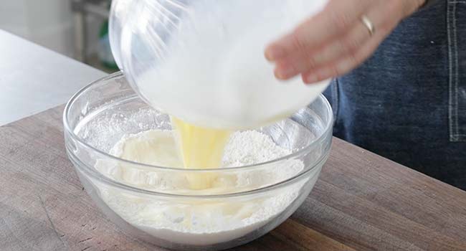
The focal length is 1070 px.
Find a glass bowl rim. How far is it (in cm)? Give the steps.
Position in the image: (163, 168)
Opposite edges: (64, 131), (325, 157)
Size in pixels = √((325 − 64)² + (157 − 131)²) = 262 px
True size ≈ 24.0 cm
Depth = focal length × true size ÷ size in pixels = 1070 × 24.0 ÷ 262 = 98.0 cm
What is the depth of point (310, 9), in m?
0.858
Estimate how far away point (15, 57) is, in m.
1.359
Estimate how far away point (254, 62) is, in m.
0.851
